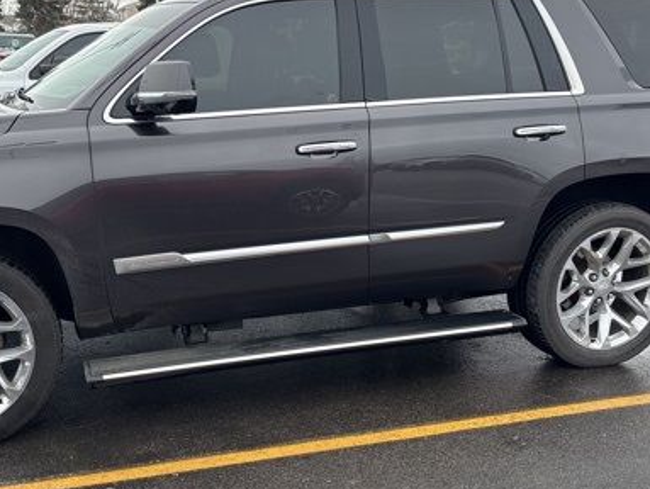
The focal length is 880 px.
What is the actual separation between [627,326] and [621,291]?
21cm

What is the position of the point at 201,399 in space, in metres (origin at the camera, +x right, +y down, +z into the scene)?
(-0.61, 0.76, 4.26)

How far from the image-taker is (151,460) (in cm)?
360

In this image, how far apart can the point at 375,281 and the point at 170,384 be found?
1.21 meters

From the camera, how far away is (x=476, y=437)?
155 inches

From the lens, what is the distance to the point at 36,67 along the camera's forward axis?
368 inches

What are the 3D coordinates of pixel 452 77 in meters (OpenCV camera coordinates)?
(0.60, -0.80, 4.24)

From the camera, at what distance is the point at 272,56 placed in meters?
3.94

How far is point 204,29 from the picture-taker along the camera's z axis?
12.7 ft

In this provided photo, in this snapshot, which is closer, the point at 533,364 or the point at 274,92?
the point at 274,92

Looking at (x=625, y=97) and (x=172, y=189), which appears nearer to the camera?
(x=172, y=189)

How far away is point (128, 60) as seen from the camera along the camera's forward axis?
375 centimetres

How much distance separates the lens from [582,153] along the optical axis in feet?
14.4

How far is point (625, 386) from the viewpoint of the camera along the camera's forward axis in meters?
4.59

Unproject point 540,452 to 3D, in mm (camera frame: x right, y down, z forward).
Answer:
(902, 875, 3811)

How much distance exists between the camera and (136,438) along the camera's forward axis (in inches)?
150

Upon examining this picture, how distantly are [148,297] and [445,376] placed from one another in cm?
174

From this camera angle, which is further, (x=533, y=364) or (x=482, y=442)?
(x=533, y=364)

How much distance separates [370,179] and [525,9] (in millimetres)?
1272

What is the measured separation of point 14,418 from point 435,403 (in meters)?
1.96

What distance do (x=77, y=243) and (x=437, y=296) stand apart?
1.82 meters
